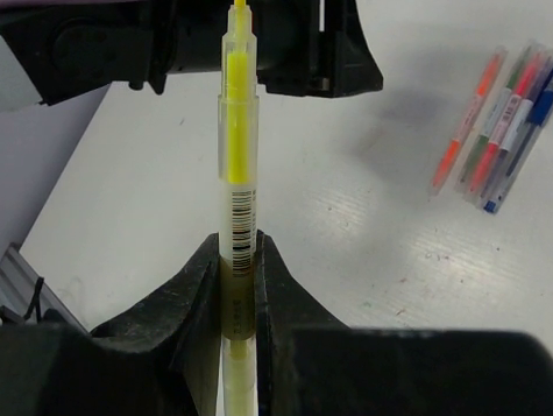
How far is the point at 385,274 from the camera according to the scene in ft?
1.377

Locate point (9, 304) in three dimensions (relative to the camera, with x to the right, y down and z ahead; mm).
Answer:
(-424, 153, 710)

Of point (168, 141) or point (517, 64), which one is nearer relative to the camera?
point (517, 64)

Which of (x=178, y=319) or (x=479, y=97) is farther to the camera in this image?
(x=479, y=97)

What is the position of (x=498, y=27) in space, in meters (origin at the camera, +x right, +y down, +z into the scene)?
(0.212, -0.173, 0.437)

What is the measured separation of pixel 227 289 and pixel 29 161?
757 mm

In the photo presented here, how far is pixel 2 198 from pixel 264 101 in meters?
0.483

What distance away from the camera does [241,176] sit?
11.1 centimetres

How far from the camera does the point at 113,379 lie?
4.0 cm

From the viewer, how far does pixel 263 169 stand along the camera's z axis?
532mm

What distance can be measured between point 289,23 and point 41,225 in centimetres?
60.4

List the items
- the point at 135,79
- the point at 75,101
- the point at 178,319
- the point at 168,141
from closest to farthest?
1. the point at 178,319
2. the point at 135,79
3. the point at 168,141
4. the point at 75,101

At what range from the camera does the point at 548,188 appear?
14.69 inches

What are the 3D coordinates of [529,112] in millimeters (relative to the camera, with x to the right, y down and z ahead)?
(214, -81, 393)

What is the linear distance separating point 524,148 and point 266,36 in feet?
0.782

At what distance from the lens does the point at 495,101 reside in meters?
0.414

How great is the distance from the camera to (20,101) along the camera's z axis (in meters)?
0.257

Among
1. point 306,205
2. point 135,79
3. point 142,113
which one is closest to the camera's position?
point 135,79

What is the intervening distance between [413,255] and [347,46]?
0.623 feet

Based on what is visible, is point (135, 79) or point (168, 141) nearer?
point (135, 79)

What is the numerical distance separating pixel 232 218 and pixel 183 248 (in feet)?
1.507

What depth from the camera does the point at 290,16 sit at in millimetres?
321

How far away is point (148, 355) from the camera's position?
4.2 centimetres
